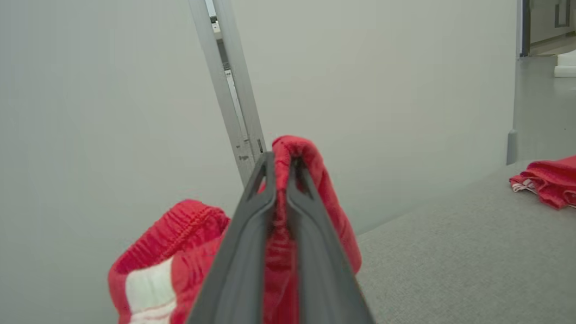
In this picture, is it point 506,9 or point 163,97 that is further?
point 506,9

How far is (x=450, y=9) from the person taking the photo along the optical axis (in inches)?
29.44

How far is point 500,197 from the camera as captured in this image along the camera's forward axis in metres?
0.475

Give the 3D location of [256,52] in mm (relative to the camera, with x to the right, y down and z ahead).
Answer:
(-70, -242, 570)

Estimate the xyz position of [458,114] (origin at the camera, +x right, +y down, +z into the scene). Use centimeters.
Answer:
(55.0, -15.5, 87.1)

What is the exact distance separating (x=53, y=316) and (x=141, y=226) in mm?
283

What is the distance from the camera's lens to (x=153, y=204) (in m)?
0.573

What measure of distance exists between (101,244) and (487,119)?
1209mm

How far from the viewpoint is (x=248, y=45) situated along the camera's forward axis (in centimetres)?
55.9

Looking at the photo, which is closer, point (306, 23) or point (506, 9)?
point (306, 23)

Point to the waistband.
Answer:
(298, 147)

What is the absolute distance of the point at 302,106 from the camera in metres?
0.649

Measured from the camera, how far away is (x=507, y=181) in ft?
1.698

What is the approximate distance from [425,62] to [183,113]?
0.677m

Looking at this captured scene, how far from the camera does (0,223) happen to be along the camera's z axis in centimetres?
46.4

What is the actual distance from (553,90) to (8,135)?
10.455 ft

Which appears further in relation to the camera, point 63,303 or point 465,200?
point 63,303

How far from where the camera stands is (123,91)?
1.605 ft
